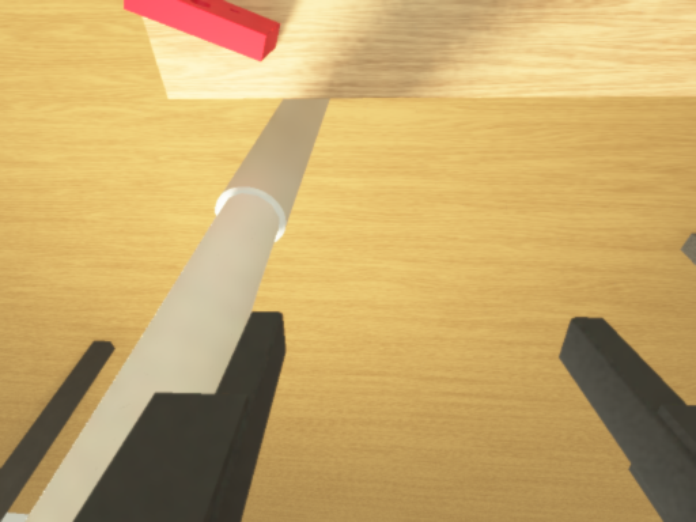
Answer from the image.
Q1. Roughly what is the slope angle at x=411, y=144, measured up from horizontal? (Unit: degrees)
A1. 0

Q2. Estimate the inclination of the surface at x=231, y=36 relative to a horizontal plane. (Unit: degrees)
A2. 0

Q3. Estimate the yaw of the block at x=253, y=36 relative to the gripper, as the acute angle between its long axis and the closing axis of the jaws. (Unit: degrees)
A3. 19

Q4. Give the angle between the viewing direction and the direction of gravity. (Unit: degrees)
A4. 40

